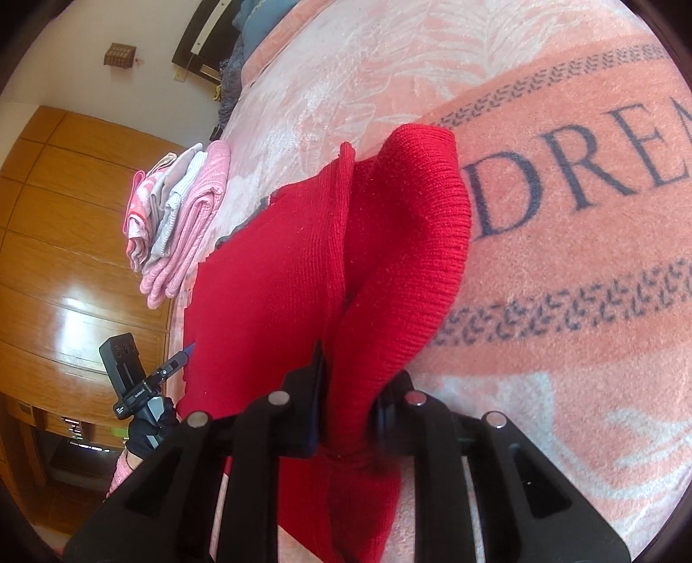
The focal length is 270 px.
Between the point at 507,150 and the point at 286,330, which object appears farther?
the point at 286,330

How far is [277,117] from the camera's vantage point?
14.01 inches

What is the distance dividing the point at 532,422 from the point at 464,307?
5.2cm

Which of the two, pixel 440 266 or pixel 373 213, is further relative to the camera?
pixel 373 213

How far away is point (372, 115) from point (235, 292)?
0.20 metres

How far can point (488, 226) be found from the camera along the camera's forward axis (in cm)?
9.5

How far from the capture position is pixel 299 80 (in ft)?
1.14

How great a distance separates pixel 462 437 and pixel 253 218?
28.0cm

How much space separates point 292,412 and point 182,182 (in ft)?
1.87

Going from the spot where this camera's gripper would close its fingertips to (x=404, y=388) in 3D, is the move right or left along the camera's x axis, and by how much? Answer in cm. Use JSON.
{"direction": "right", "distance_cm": 1.8}

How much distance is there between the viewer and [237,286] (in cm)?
24.0

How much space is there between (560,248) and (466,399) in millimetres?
65

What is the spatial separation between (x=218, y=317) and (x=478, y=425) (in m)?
0.27

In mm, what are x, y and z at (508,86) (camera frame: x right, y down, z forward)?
(84, -103, 90)

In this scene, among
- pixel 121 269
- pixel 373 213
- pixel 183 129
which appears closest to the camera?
pixel 373 213

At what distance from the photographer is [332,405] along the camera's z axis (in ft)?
0.28

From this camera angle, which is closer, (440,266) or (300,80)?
(440,266)

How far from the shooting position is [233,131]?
67.5 centimetres

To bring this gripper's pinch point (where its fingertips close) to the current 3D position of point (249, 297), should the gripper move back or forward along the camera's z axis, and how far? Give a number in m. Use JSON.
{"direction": "forward", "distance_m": 0.080}

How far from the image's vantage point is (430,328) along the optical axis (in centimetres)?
8.4

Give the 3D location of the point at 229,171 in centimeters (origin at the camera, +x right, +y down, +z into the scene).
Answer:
(-25.8, -24.6, 50.3)

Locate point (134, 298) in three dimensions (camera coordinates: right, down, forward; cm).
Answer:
(-150.7, 10.2, 143.1)

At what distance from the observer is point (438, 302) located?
0.271 ft

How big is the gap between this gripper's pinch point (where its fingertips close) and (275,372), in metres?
0.05

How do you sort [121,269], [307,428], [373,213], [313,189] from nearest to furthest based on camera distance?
[307,428] < [373,213] < [313,189] < [121,269]

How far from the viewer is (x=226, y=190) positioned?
47.4 cm

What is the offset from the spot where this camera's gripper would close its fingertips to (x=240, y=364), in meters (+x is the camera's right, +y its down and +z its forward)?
(-0.088, 0.029, 0.068)
